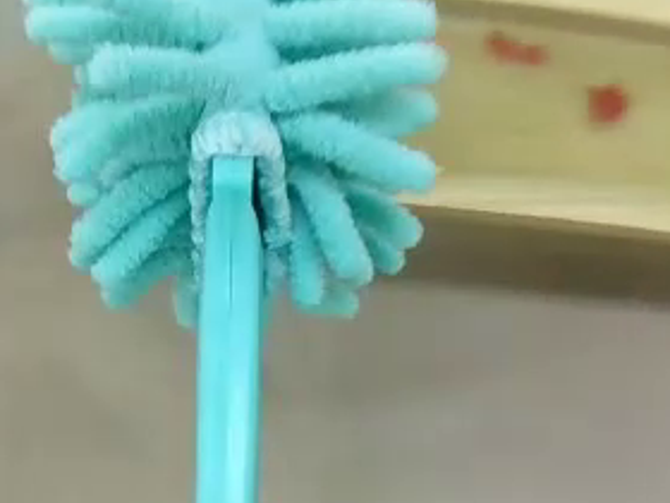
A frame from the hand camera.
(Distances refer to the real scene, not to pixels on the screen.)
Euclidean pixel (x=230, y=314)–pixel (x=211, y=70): 3.9 centimeters
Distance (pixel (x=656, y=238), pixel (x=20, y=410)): 44.9 centimeters
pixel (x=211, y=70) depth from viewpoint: 13.2 centimeters
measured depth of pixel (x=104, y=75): 12.8 centimeters
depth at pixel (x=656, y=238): 48.1 centimeters
